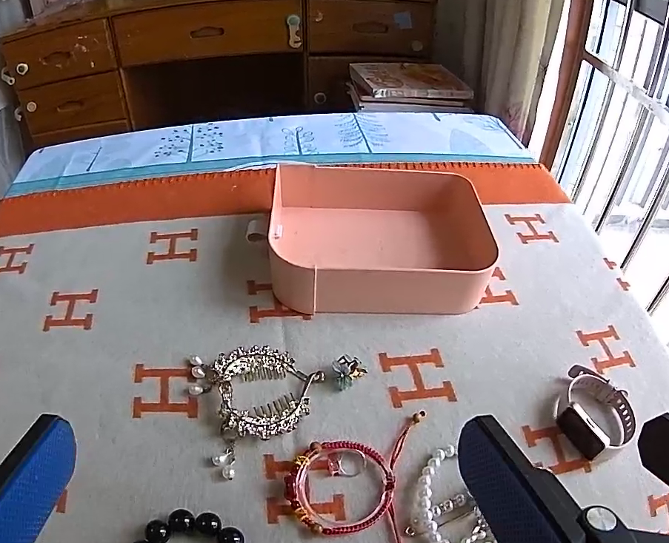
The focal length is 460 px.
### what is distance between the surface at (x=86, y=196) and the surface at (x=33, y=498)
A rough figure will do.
about 44 cm

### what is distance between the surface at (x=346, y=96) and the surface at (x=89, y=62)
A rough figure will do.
about 70 cm

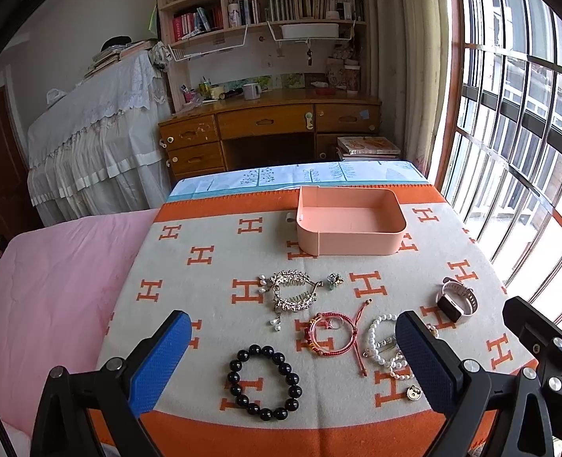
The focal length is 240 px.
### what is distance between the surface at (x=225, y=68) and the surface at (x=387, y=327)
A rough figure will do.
about 174 cm

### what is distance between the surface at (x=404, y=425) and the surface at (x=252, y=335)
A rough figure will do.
about 22 cm

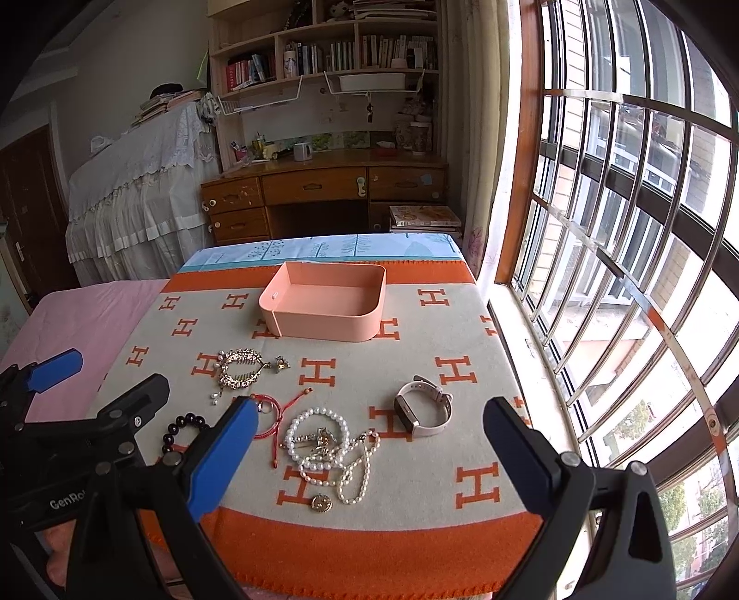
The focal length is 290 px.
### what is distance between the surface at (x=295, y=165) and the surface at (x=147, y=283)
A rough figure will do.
about 81 cm

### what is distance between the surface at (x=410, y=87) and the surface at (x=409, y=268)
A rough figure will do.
about 114 cm

